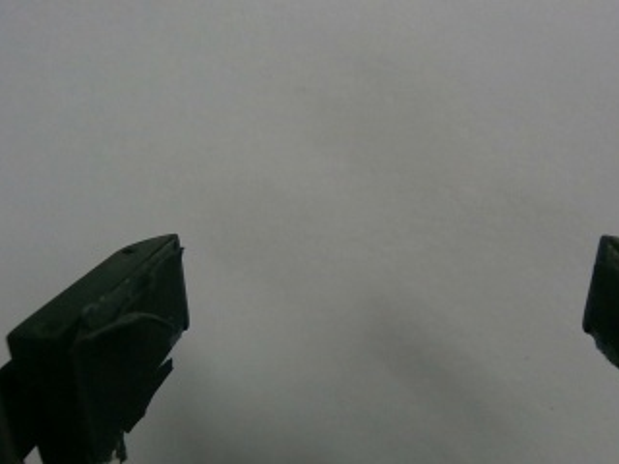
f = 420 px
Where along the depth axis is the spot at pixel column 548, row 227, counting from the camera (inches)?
approximately 6.7 inches

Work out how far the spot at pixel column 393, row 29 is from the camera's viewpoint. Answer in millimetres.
approximately 209 millimetres

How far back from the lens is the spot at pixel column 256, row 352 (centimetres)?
approximately 16.4 centimetres

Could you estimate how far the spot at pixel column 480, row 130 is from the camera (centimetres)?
approximately 18.7 centimetres

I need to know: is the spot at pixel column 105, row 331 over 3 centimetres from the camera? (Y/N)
Y

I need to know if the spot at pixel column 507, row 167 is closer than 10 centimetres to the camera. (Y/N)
N

